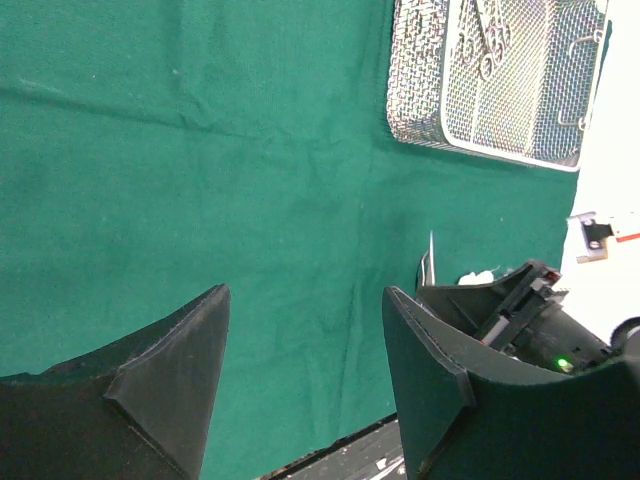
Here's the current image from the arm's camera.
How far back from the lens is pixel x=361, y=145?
0.354 metres
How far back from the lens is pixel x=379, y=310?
0.416 metres
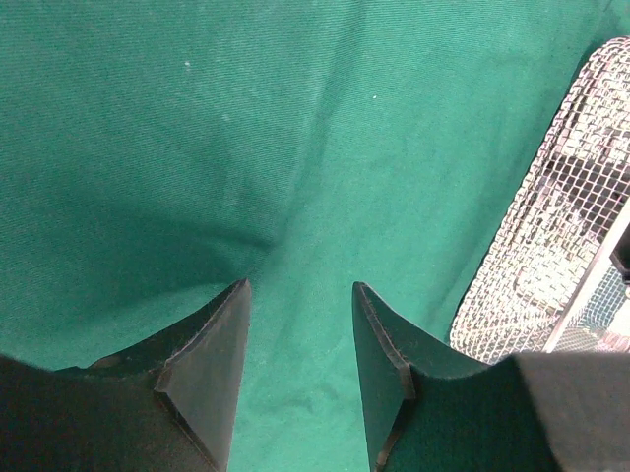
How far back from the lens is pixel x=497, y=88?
0.198 metres
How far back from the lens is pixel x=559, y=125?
0.238 metres
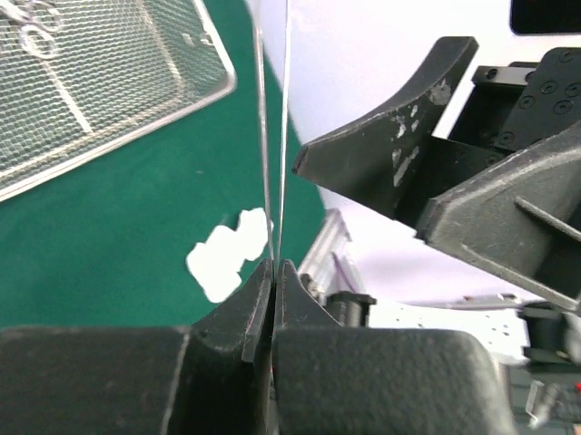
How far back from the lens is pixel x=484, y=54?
0.543 metres
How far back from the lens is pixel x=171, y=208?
0.426 metres
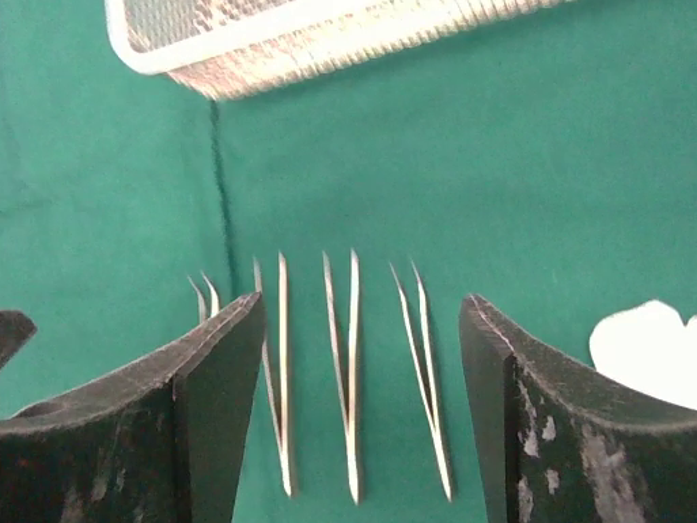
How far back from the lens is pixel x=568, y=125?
0.243 metres
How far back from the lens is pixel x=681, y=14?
0.223 metres
